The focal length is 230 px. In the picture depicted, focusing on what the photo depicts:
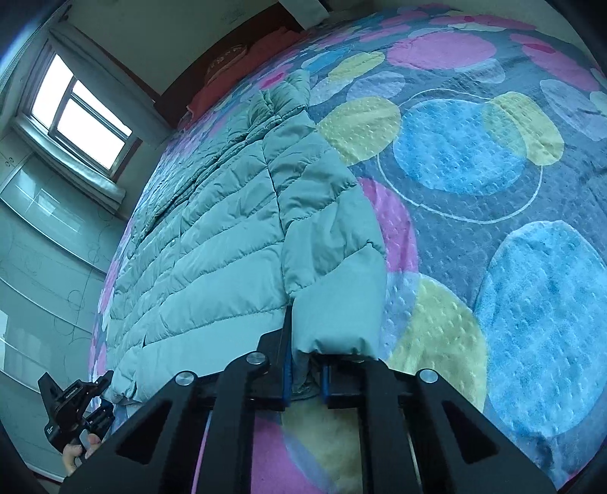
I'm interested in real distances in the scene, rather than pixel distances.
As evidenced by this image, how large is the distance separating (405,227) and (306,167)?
3.72 inches

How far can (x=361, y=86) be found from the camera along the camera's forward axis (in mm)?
223

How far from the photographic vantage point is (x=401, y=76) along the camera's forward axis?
7.45 inches

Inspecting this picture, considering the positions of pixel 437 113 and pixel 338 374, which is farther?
pixel 437 113

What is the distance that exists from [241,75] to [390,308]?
1.505m

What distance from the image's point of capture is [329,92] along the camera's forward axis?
26.0 centimetres

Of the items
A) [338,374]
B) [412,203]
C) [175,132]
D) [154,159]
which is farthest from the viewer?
[154,159]

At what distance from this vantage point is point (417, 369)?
3.37 inches

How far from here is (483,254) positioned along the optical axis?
0.092m

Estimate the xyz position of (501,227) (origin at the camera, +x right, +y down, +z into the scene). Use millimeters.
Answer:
(102, -14, 90)

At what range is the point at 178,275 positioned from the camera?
19.9 centimetres

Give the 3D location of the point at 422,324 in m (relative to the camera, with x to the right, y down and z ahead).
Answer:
(0.053, 0.032, 0.095)

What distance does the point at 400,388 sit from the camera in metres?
0.065

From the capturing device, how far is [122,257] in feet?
1.726

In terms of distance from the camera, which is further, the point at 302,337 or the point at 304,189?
the point at 304,189

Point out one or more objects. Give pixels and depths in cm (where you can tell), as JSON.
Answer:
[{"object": "pale green quilted puffer jacket", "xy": [213, 243], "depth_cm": 19.2}, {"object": "window", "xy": [83, 113]}, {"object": "blanket", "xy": [493, 189], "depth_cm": 9.8}]

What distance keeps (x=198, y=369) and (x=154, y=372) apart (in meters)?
0.051

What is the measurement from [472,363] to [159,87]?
7.558ft
